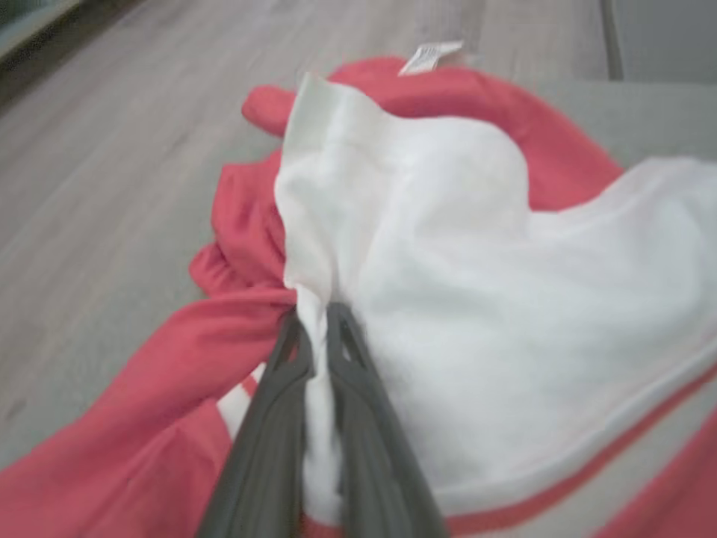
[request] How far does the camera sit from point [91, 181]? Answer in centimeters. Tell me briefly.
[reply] From the lens, point [91, 181] is about 89.0 cm away.
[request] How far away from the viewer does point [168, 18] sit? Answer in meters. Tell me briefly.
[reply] In this image, the depth of point [168, 18] is roughly 1.555 m.
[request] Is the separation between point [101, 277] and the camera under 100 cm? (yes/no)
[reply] yes
